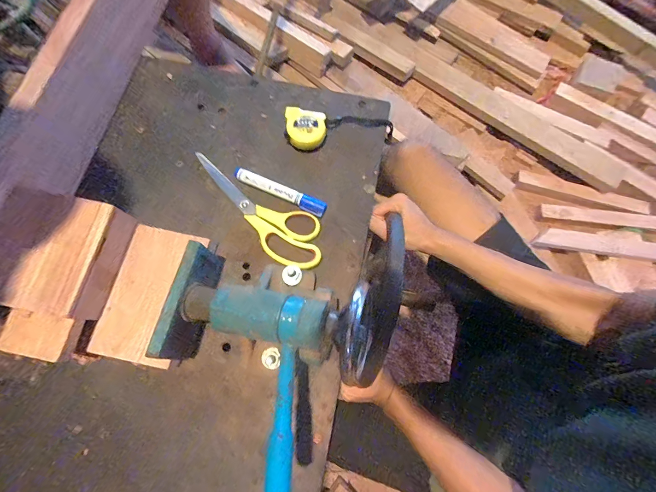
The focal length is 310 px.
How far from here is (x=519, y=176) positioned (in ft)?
3.752

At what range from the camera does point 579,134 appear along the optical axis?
1.137 metres

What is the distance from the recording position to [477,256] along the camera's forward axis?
442 millimetres

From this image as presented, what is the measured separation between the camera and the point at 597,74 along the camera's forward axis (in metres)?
1.229

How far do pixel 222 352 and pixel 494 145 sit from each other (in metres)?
1.237

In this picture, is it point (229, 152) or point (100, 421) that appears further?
point (229, 152)

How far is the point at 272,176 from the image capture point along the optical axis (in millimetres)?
452

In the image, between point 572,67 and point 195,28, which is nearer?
point 195,28

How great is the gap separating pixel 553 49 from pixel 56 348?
5.718ft

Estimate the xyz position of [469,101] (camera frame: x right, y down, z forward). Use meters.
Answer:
(0.547, -0.560, 1.196)

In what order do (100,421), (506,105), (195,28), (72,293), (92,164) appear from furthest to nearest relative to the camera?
(506,105) → (195,28) → (92,164) → (100,421) → (72,293)

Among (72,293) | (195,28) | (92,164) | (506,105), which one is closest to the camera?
(72,293)

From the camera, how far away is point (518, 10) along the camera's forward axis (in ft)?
4.082

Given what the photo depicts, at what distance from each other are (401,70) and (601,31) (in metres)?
0.779

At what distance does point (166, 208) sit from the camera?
431mm

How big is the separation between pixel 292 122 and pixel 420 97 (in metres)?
0.979

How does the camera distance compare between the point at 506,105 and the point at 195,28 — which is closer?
the point at 195,28

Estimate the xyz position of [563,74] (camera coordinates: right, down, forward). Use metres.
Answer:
(0.944, -0.686, 1.237)

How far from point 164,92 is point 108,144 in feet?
0.373

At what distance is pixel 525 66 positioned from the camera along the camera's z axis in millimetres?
1233

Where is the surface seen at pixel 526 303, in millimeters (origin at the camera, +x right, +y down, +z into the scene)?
(267, 77, 415)

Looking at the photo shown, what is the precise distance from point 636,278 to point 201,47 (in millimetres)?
1645

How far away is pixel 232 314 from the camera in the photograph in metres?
0.304
